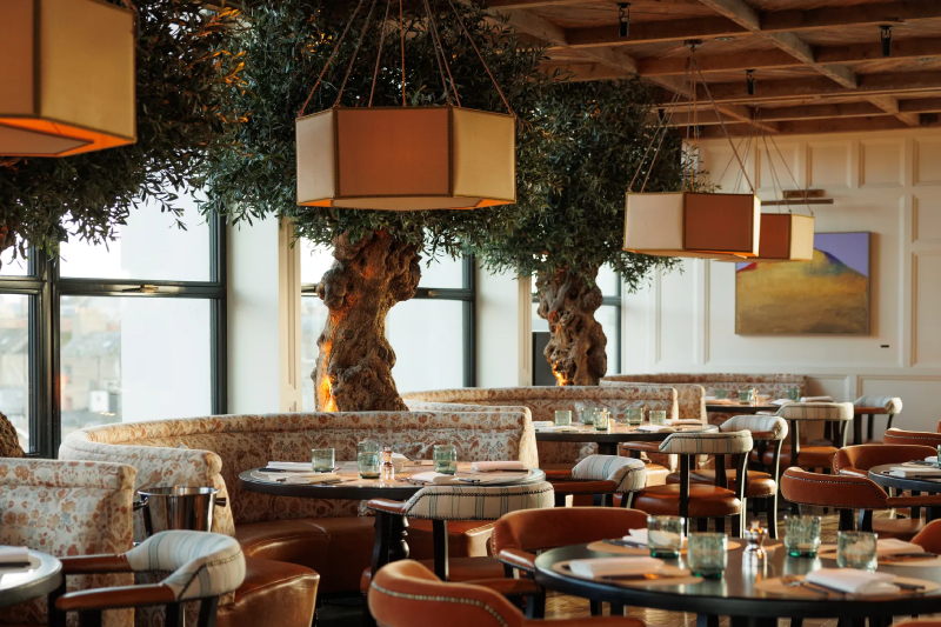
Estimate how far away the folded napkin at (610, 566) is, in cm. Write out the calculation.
Edge pixels: (569, 569), (664, 563)
Physical size ≈ 24.6 cm
Apparent size = √((664 - 569)² + (569 - 563)²) = 95 px
Focal length ≈ 1130 px
Depth = focal length · physical size / apparent size = 1130 · 24.6 / 95 = 292.6 cm
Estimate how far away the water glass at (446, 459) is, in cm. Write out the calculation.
Edge pixels: (445, 444), (445, 474)
Physical size ≈ 12.9 cm
Apparent size = 474 - 444 = 30 px
Depth = focal length · physical size / apparent size = 1130 · 12.9 / 30 = 485.9 cm
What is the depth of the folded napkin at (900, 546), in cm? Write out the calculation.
Edge pixels: (876, 553), (923, 549)
Physical size ≈ 13.5 cm
Apparent size = √((923 - 876)² + (553 - 549)²) = 47 px
Depth = focal length · physical size / apparent size = 1130 · 13.5 / 47 = 324.6 cm
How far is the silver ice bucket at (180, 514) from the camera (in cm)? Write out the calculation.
Edge pixels: (133, 509), (226, 501)
Physical size ≈ 33.6 cm
Apparent size = √((226 - 133)² + (509 - 501)²) = 93 px
Depth = focal length · physical size / apparent size = 1130 · 33.6 / 93 = 408.3 cm
